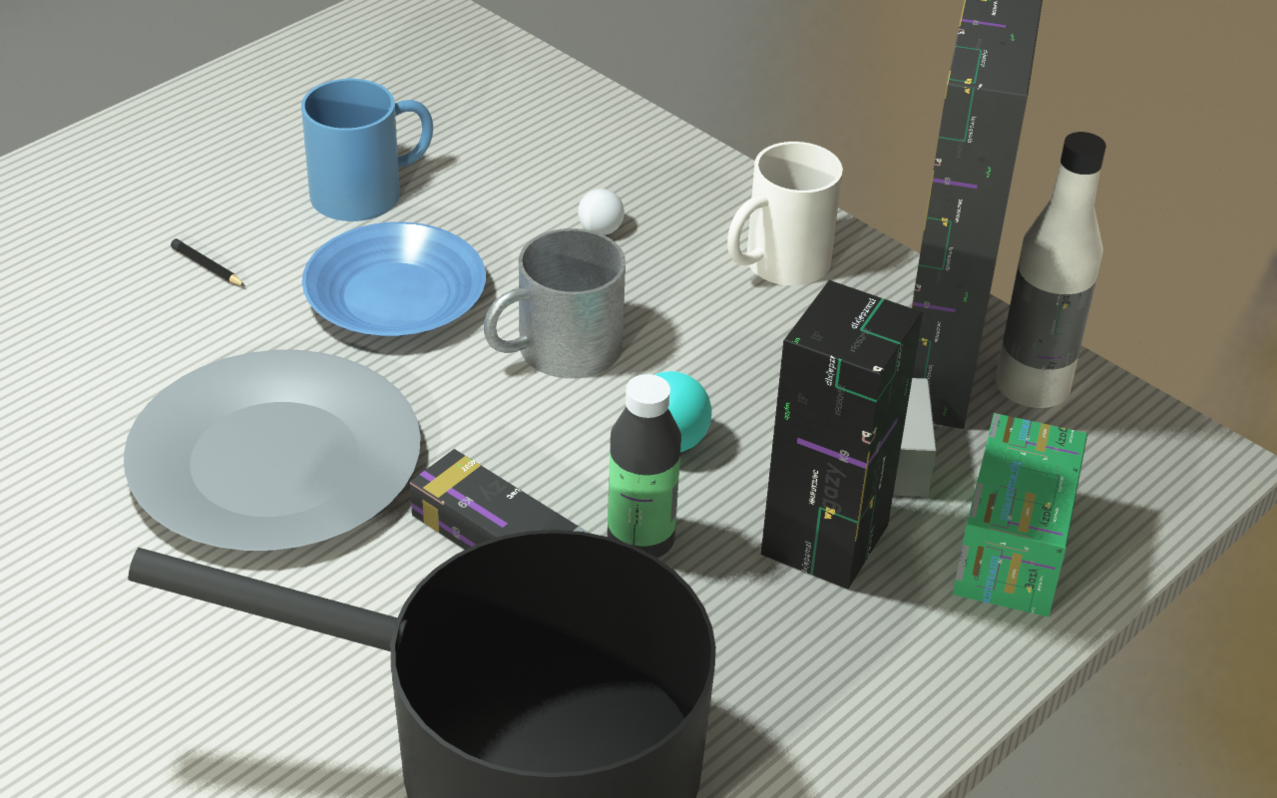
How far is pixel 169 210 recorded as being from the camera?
5.731 ft

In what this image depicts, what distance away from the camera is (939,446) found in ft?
5.105

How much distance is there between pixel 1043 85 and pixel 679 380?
89.43 inches

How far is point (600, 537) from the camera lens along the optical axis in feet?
4.302

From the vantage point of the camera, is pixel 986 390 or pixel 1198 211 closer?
pixel 986 390

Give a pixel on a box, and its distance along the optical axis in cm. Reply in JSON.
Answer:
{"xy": [971, 195], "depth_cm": 142.8}

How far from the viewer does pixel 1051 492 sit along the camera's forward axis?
4.656 feet

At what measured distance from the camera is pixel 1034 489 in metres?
1.421

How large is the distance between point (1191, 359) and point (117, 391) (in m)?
1.931

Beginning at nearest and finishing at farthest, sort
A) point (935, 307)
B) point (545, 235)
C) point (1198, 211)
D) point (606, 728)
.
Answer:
1. point (606, 728)
2. point (935, 307)
3. point (545, 235)
4. point (1198, 211)

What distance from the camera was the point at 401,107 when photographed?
173.4 cm

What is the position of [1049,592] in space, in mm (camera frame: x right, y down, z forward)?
(287, 135, 1411)

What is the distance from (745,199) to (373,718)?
0.651 meters

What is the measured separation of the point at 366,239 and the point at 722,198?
31.9cm

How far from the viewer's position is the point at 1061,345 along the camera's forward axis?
61.06 inches

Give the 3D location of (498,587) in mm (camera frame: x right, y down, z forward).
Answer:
(-93, 124, 1333)

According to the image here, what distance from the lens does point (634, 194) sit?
1788 millimetres

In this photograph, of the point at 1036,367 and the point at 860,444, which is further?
the point at 1036,367
